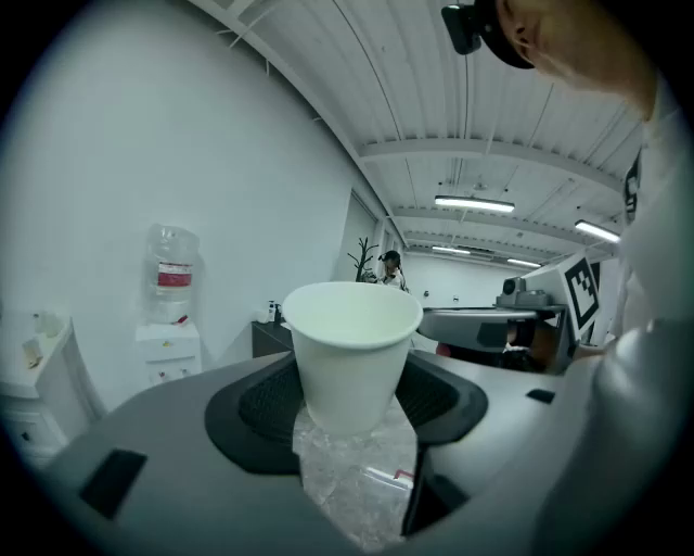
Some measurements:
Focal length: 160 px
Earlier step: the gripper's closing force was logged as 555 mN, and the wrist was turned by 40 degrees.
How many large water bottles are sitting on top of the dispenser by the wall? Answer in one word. One
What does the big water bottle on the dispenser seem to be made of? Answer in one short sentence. It seems to be made of clear plastic.
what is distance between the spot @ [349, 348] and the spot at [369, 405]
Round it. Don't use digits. Four centimetres
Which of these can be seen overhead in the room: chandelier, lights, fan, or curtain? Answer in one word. Lights
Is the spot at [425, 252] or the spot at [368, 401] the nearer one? The spot at [368, 401]
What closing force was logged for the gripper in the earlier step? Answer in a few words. 555 mN
